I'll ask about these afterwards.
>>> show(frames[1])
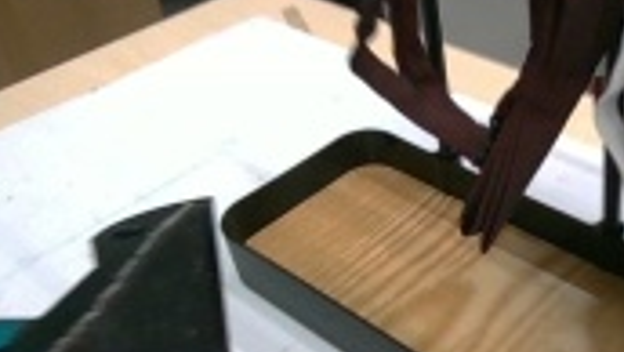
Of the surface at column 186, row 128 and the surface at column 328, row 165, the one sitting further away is the surface at column 186, row 128.
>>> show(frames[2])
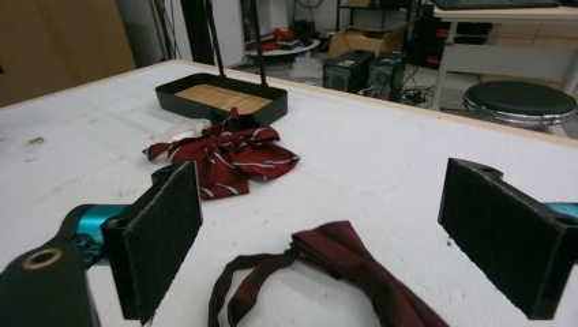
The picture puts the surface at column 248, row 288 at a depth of 181 mm.
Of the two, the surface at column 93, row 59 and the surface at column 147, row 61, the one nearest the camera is the surface at column 93, row 59.
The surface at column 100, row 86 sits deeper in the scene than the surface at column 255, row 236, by 334 mm.
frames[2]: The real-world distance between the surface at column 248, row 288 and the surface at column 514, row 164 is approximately 294 mm.
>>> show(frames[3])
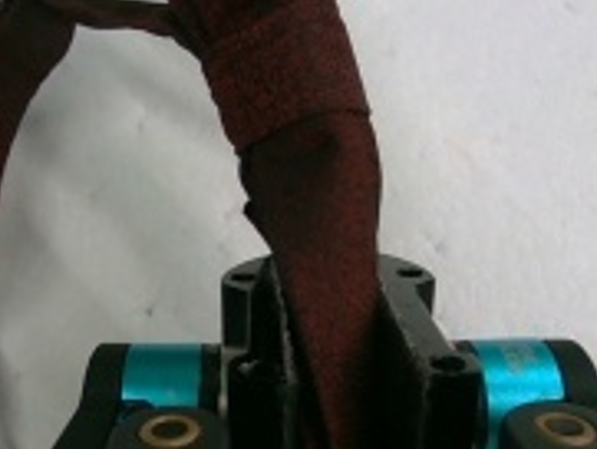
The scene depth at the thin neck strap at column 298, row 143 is 87 mm.
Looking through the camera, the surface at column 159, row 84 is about 162 mm away.
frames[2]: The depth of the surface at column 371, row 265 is 186 mm.
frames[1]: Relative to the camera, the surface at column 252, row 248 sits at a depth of 371 mm.
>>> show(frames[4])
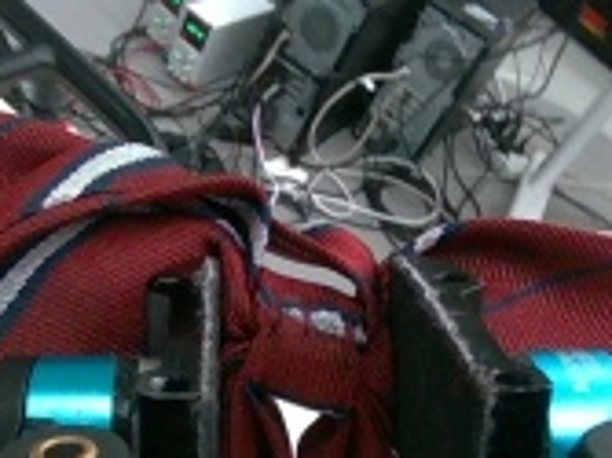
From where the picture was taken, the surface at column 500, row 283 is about 111 mm away.
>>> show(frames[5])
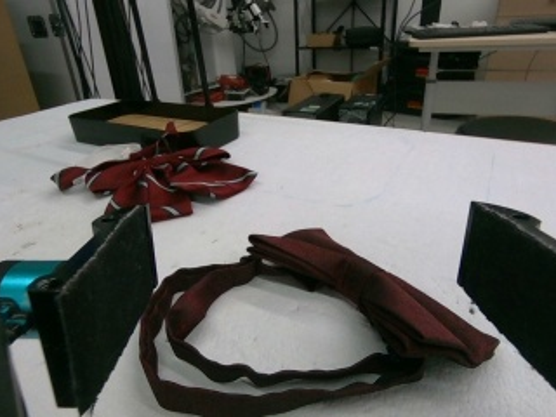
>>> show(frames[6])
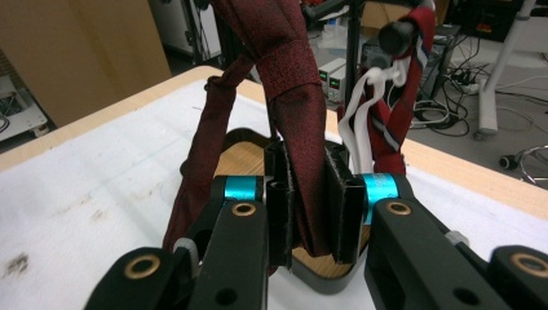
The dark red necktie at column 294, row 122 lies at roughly 88 mm from the camera.
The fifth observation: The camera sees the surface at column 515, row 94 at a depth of 1679 mm.
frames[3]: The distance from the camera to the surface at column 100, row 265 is 145 mm.
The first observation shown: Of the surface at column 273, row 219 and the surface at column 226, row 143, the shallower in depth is the surface at column 273, row 219.
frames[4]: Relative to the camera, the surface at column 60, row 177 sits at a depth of 109 mm.
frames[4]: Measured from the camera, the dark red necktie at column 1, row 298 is 100 mm away.
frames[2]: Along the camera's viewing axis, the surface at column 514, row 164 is 302 mm out.
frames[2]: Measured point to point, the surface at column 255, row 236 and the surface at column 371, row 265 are 94 mm apart.
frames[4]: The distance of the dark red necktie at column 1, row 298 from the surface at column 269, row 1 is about 1677 mm.
